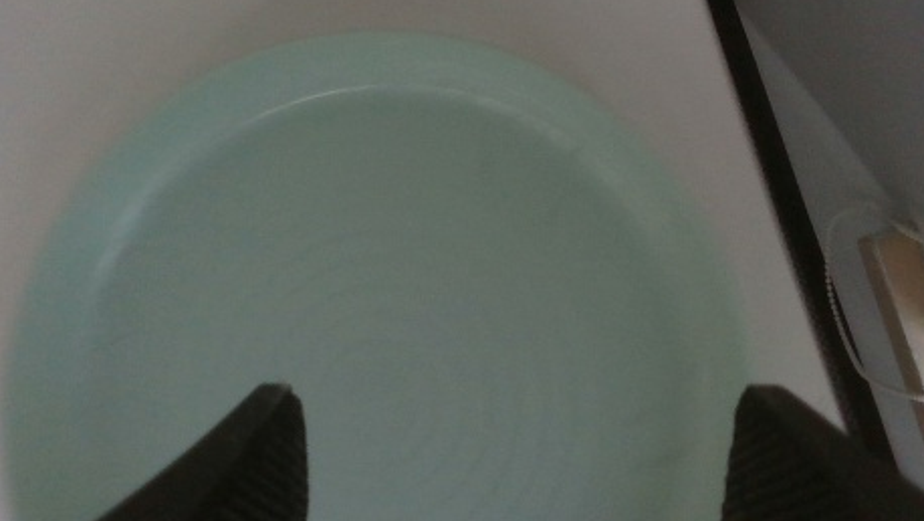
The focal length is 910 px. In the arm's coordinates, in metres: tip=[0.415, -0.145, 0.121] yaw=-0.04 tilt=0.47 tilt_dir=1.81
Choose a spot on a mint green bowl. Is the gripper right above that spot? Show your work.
Mint green bowl: at (368, 307)
Going straight down, the gripper lands at: (552, 381)
Offset right in the image ~ -0.048 m
Offset up in the image ~ 0.018 m
Image right, in the arm's axes = (cos(yaw), sin(yaw)) = (cos(-0.04), sin(-0.04)) = (0.999, -0.040)
Image up, in the arm's axes = (-sin(yaw), cos(yaw)) = (0.040, 0.999)
Move = offset right * image right + offset up * image up = -0.048 * (0.999, -0.040) + 0.018 * (0.040, 0.999) = (-0.047, 0.020) m
Target = tip + move = (0.415, -0.145) + (-0.047, 0.020) = (0.368, -0.125) m
Length of the move = sqrt((-0.047)**2 + 0.020**2) = 0.051 m
Lined up (within 0.02 m)? 0.051 >= 0.02, so no
